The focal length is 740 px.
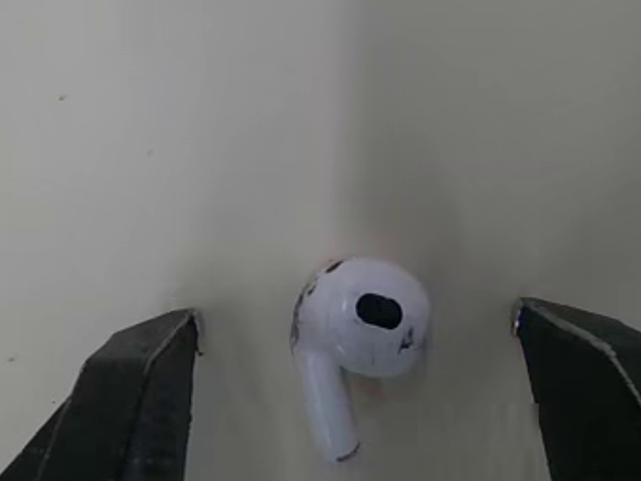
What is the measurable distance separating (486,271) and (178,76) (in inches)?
1.88

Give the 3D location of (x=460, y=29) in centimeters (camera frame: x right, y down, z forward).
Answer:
(1.7, -2.6, 9.3)

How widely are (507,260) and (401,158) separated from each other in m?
0.020

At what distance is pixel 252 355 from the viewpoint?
0.335 ft

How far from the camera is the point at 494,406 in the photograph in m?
0.104

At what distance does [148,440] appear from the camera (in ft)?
0.238

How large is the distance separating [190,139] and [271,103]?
1.1 centimetres

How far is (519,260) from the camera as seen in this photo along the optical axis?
10.0 cm

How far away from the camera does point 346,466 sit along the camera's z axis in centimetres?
10.6

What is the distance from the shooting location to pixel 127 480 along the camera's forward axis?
0.217ft

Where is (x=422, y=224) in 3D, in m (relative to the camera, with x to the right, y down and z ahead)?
(0.013, -0.002, 0.098)

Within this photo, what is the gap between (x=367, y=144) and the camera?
96 mm

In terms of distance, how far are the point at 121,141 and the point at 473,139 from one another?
0.149 ft

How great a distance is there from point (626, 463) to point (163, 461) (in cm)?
4.6

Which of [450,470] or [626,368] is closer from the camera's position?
[626,368]

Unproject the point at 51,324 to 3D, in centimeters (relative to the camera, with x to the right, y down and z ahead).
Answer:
(-3.7, 1.2, 10.2)

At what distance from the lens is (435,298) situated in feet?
0.328

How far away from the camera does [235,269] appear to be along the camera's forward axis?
9.9 cm

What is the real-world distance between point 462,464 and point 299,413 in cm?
2.4
